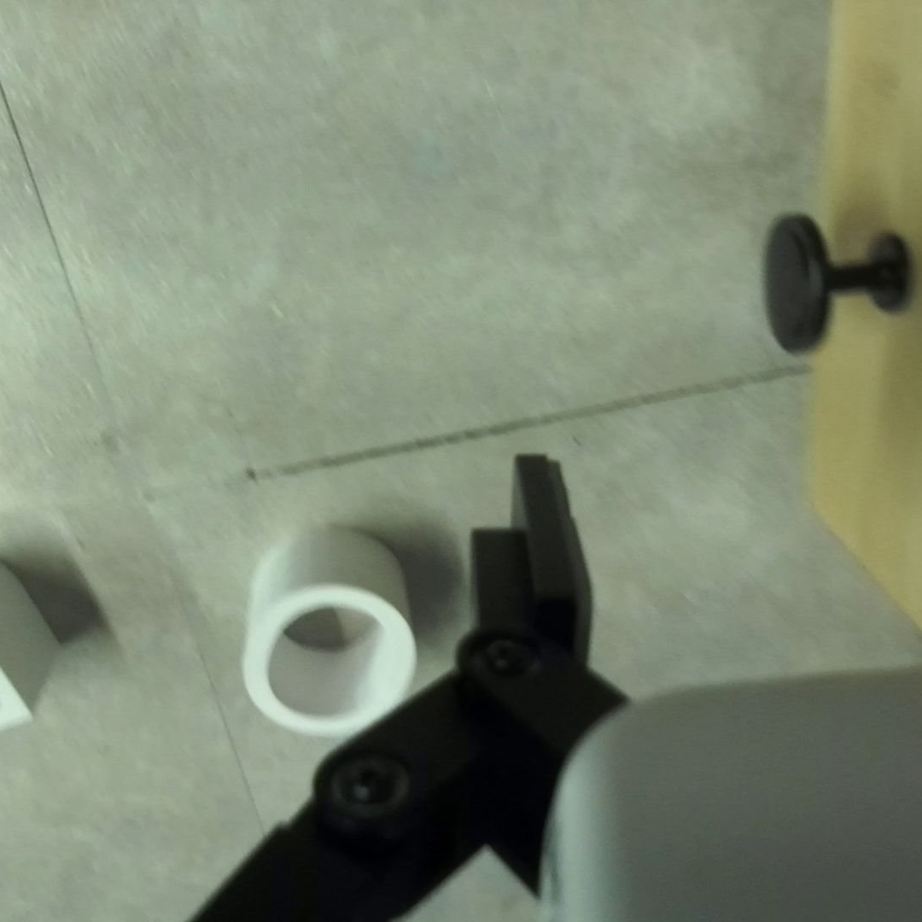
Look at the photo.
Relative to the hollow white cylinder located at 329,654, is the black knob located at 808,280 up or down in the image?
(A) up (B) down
(A)

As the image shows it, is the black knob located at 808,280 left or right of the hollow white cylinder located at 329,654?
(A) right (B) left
(A)

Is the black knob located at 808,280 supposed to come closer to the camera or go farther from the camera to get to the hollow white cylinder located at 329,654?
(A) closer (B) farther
(B)

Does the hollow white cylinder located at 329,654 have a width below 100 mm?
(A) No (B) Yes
(B)

